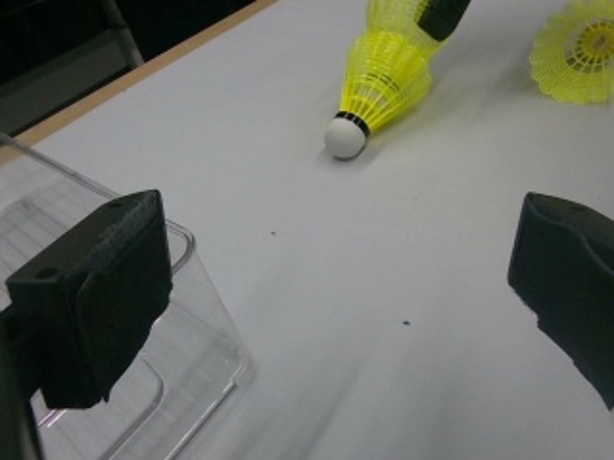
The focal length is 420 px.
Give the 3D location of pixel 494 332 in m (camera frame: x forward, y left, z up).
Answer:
(0.171, -0.078, -0.043)

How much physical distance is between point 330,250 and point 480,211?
8.3 centimetres

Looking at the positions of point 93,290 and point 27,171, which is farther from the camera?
point 27,171

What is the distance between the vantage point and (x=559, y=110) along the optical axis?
27.8cm

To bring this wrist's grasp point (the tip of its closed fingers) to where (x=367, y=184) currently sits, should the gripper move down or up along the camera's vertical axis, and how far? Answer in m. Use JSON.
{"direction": "up", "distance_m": 0.023}

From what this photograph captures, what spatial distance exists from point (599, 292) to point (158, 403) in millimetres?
168

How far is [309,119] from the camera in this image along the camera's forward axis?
0.328 metres

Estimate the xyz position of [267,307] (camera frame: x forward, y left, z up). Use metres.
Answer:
(0.204, 0.019, -0.038)

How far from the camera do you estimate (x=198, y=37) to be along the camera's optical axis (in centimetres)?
59.2

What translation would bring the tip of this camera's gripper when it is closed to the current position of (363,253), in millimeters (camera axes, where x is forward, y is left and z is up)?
(109, -23, -17)

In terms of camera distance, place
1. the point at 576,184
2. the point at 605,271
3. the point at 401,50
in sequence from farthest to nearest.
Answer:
the point at 401,50 → the point at 576,184 → the point at 605,271

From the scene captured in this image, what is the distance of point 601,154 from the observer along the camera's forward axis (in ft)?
0.778

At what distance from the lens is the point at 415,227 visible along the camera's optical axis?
0.224m

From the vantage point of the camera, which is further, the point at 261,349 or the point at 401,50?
the point at 401,50

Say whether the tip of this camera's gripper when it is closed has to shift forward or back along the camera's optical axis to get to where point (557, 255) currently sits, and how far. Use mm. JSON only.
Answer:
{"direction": "back", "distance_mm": 28}

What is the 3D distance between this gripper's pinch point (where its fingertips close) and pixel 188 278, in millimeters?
54

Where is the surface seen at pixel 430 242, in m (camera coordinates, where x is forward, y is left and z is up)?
(0.214, -0.064, -0.006)

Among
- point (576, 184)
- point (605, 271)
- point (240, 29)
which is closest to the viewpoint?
point (605, 271)

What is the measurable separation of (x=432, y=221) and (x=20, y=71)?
5.803 ft

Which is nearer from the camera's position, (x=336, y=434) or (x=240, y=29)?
(x=336, y=434)

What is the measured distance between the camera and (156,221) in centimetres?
9.2

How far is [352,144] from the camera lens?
26.8 centimetres

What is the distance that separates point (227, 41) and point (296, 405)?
46.2 cm

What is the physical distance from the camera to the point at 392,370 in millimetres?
168

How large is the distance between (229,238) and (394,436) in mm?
141

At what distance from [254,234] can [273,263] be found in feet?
0.090

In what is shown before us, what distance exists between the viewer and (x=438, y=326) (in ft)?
0.585
